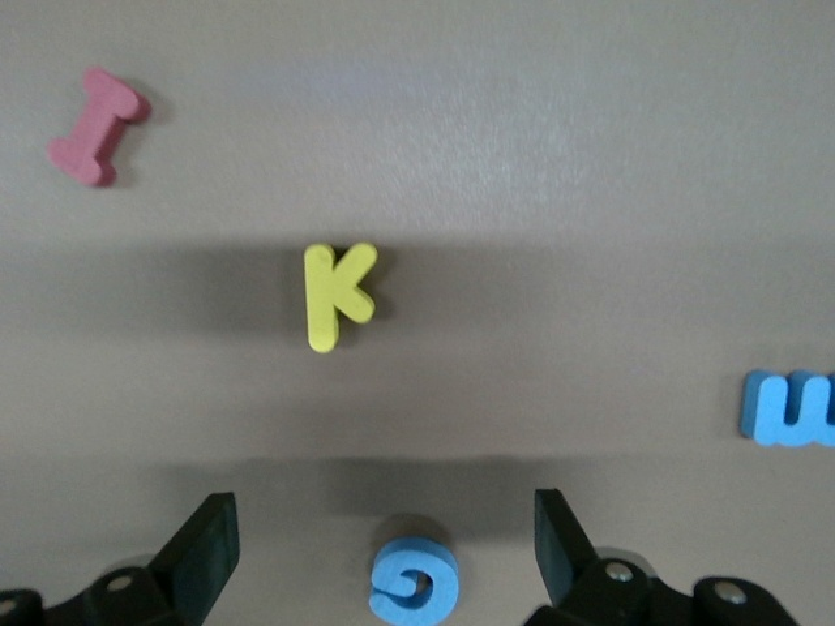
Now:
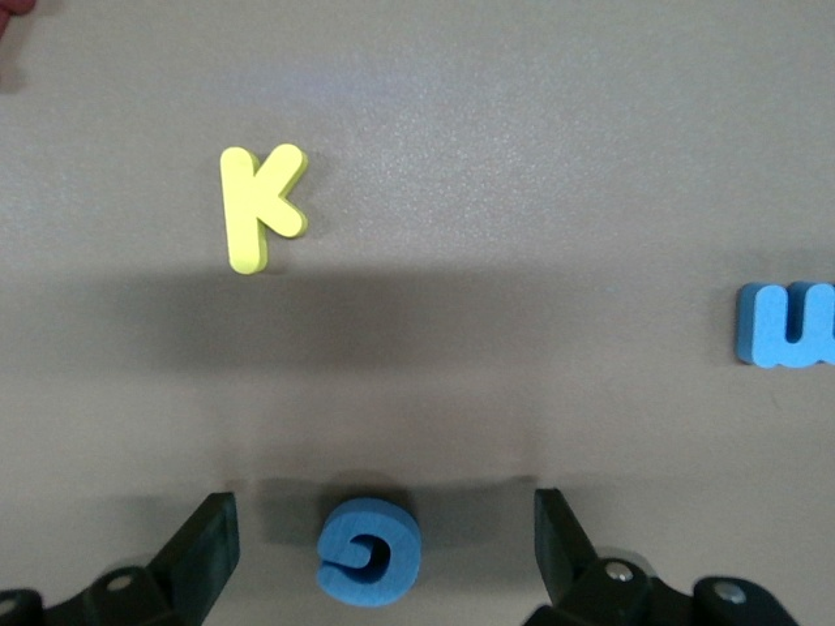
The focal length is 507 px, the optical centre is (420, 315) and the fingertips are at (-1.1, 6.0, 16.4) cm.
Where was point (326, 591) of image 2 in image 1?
[376, 614]
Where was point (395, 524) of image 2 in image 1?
[438, 562]
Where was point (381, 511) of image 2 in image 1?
[427, 550]
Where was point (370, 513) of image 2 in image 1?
[417, 552]
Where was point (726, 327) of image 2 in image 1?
[732, 407]
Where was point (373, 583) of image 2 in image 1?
[417, 609]
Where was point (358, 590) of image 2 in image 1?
[403, 614]
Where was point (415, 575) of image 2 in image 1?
[453, 604]
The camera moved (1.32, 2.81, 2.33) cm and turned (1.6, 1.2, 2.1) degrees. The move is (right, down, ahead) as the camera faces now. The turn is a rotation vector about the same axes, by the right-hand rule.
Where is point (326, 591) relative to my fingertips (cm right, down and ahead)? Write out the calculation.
Match in image 1: (376, 614)
Lens distortion: small
Corrected for the turn = (376, 614) rotated by (-1.6, -1.2, -2.1) degrees = (376, 636)
Disparity in x = 376 - 326 = 50 px
Pixels from centre = 376 - 420 = -44 px
Depth = (focal length * move right - pixels from centre * move ahead) / disparity = (507 * 1.32 - (-44) * 2.33) / 50 = (669.24 - (-102.52)) / 50 = 771.76 / 50 = 15.4 cm
Right of the camera = (x - centre x) * depth / focal length = (326 - 420) * 15.4 / 507 = -2.9 cm
Down from the camera = (y - centre y) * depth / focal length = (591 - 315) * 15.4 / 507 = 8.4 cm
From the fingertips = (right, down, depth) - fingertips = (-2.9, 8.4, 15.4) - (-1.1, 6.0, 16.4) = (-1.8, 2.4, -1.0) cm
If I closed now, would that point be between the fingertips? no
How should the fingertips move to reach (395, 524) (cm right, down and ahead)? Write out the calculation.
Match in image 1: (438, 562)
Lens distortion: small
Corrected for the turn = (438, 562) rotated by (-1.6, -1.2, -2.1) degrees = (437, 579)
Disparity in y = 579 - 524 = 55 px
Pixels from centre = 579 - 315 = 264 px
Depth = (focal length * move down - pixels from centre * move ahead) / disparity = (507 * 2.81 - 264 * 2.33) / 55 = (1424.67 - 615.12) / 55 = 809.55 / 55 = 14.7 cm
Right of the camera = (x - centre x) * depth / focal length = (395 - 420) * 14.7 / 507 = -0.7 cm
Down from the camera = (y - centre y) * depth / focal length = (524 - 315) * 14.7 / 507 = 6.1 cm
From the fingertips = (right, down, depth) - fingertips = (-0.7, 6.1, 14.7) - (-1.1, 6.0, 16.4) = (0.4, 0.1, -1.7) cm
If I closed now, would that point be between the fingertips? yes
